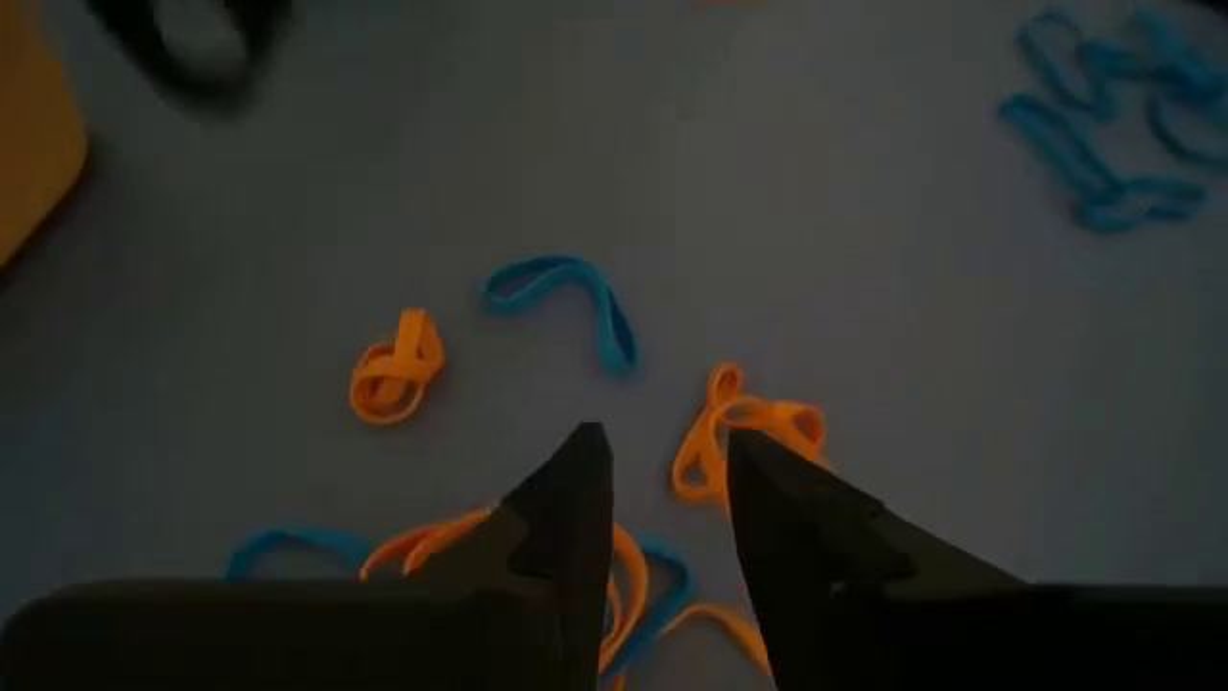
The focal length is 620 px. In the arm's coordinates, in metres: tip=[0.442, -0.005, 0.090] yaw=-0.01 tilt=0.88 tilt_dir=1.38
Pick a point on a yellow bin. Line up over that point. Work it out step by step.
Yellow bin: at (41, 116)
Going straight down, the gripper lands at: (592, 555)
Gap right in the image: about -0.164 m
Gap up in the image: about 0.103 m
Image right, in the arm's axes = (cos(yaw), sin(yaw)) = (cos(-0.01), sin(-0.01)) = (1.000, -0.010)
Image up, in the arm's axes = (-sin(yaw), cos(yaw)) = (0.010, 1.000)
Move = gap right * image right + gap up * image up = -0.164 * (1.000, -0.010) + 0.103 * (0.010, 1.000) = (-0.163, 0.105) m
New position = tip + move = (0.442, -0.005) + (-0.163, 0.105) = (0.279, 0.100) m
Length of the move = sqrt((-0.163)^2 + 0.105^2) = 0.194 m
Lined up already (within 0.02 m)? 0.194 >= 0.02, so no
